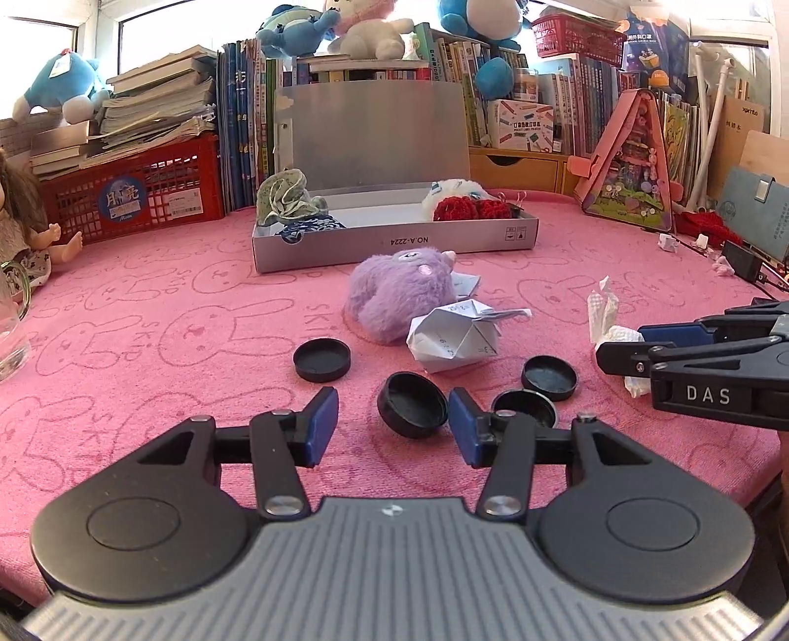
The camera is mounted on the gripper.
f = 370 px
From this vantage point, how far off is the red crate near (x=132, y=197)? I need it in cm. Somewhere near 49.4 cm.
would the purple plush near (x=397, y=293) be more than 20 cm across Nope.
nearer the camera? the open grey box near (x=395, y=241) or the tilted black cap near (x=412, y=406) The tilted black cap is the nearer one.
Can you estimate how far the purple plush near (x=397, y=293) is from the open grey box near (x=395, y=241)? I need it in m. Looks like 0.139 m.
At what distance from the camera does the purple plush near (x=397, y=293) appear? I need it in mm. Somewhere near 220 mm.
